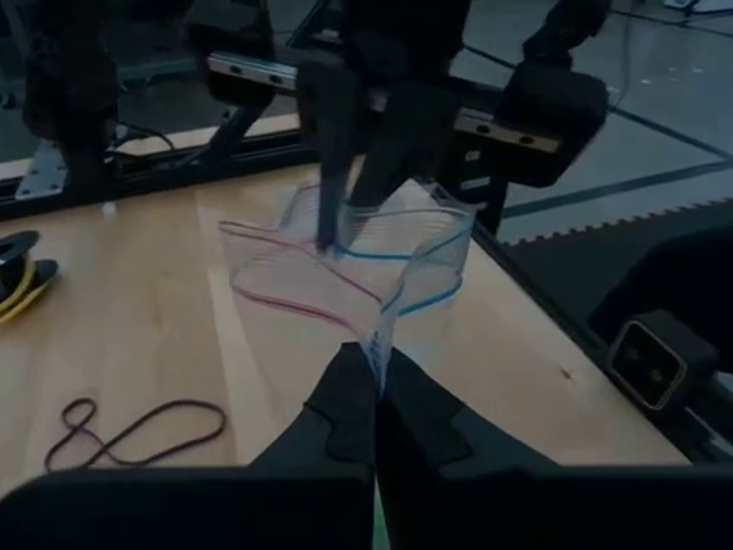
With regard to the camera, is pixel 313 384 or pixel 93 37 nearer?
pixel 313 384

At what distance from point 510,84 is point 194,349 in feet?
0.918

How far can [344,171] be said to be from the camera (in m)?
0.206

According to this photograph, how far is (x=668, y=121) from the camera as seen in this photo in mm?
2501

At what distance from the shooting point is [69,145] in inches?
20.15

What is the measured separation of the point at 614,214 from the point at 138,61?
2.583 meters

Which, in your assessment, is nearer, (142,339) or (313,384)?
(313,384)

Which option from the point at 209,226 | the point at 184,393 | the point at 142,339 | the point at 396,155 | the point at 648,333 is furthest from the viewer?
the point at 209,226

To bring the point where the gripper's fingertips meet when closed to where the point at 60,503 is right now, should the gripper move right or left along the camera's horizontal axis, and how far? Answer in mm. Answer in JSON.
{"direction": "left", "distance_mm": 24}

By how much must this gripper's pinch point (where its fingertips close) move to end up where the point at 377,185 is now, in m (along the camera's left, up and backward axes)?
(-0.002, 0.057, -0.097)

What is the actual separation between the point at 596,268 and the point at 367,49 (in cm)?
156.0

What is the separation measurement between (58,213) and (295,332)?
13.89 inches

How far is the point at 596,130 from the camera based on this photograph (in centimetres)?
21.6

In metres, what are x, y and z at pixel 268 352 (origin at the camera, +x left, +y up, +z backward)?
(0.074, -0.057, -0.364)

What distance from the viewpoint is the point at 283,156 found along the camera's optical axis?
60.3 cm

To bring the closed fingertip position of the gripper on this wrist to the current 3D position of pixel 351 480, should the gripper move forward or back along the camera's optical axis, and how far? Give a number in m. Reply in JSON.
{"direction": "back", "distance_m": 0.075}

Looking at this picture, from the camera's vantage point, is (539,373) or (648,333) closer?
(648,333)

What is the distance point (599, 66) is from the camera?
325.8 cm

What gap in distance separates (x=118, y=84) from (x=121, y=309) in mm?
257

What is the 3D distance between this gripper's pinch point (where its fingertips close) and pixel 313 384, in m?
0.240

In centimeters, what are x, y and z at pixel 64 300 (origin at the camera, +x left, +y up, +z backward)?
(26.6, -2.2, -41.5)

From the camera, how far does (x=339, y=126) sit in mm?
209

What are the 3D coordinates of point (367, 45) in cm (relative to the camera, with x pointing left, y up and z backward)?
(0.0, 10.1, -21.9)

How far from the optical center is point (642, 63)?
10.663ft

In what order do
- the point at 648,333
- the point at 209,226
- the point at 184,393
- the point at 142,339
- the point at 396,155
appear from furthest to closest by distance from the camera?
1. the point at 209,226
2. the point at 142,339
3. the point at 184,393
4. the point at 648,333
5. the point at 396,155

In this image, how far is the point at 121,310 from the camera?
0.403 metres

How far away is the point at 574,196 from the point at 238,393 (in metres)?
1.908
